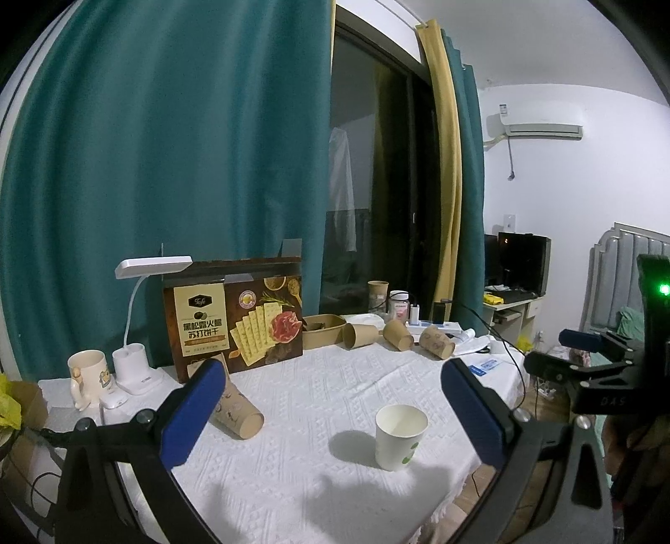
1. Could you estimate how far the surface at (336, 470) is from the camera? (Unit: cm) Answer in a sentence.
Measured from the camera, the surface at (336, 470) is 30.0 cm away.
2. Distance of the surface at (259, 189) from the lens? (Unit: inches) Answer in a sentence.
The surface at (259, 189) sits 26.1 in from the camera.
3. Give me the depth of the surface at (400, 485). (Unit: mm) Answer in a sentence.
Measured from the camera, the surface at (400, 485) is 267 mm away.
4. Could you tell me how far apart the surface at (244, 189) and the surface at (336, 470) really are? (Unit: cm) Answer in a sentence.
The vector from the surface at (244, 189) to the surface at (336, 470) has a length of 67.6 cm.
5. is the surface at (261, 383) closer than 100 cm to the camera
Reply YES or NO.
YES
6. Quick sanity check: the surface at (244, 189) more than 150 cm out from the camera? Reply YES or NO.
NO
